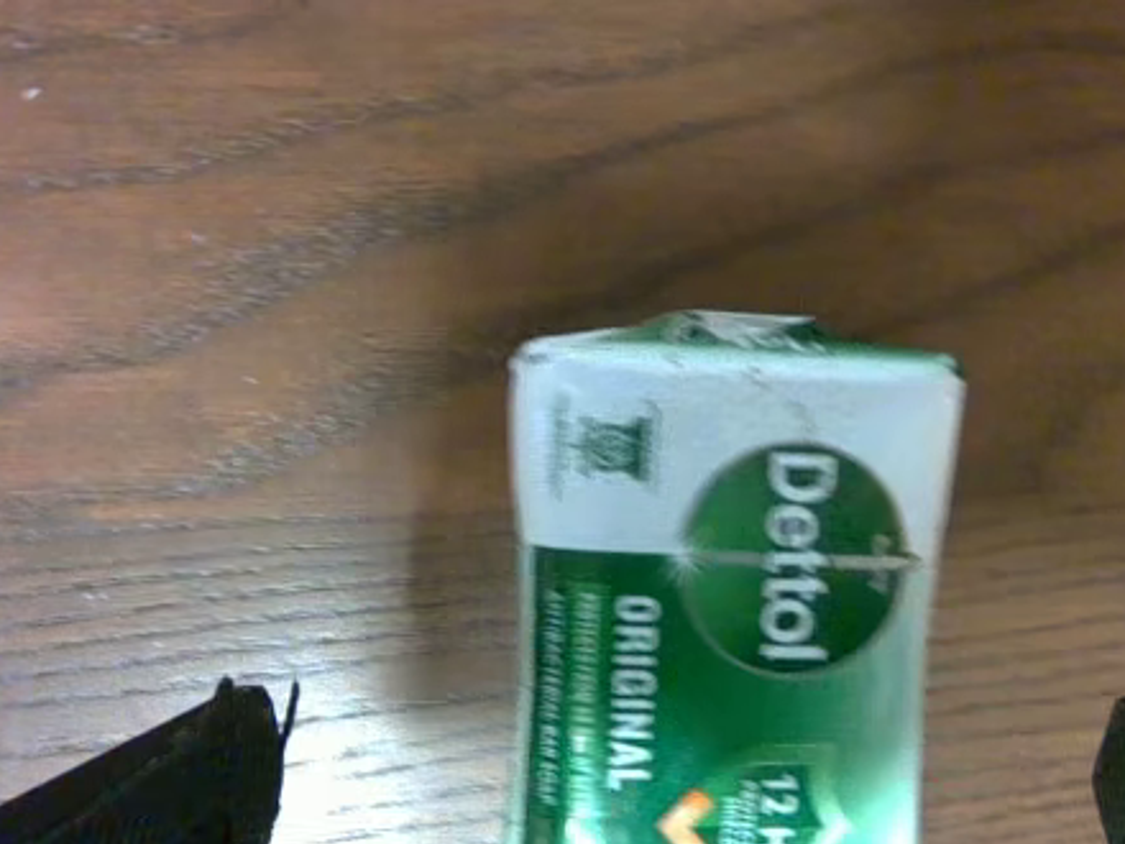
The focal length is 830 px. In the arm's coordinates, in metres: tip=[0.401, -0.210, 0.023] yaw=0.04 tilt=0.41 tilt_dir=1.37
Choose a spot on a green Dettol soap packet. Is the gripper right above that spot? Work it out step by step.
Green Dettol soap packet: at (732, 638)
Spot straight below the gripper: (682, 755)
Offset right in the picture ≈ 0.006 m
Offset up in the picture ≈ 0.014 m
Picture right, in the arm's axes = (cos(yaw), sin(yaw)) = (cos(0.04), sin(0.04)) = (0.999, 0.040)
Picture up, in the arm's axes = (-sin(yaw), cos(yaw)) = (-0.040, 0.999)
Move = offset right · picture right + offset up · picture up = 0.006 · (0.999, 0.040) + 0.014 · (-0.040, 0.999) = (0.005, 0.014) m
Target = tip + move = (0.401, -0.210) + (0.005, 0.014) = (0.406, -0.196) m
Distance to move = √(0.005² + 0.014²) = 0.015 m
Lined up (within 0.02 m)? 0.015 < 0.02, so yes
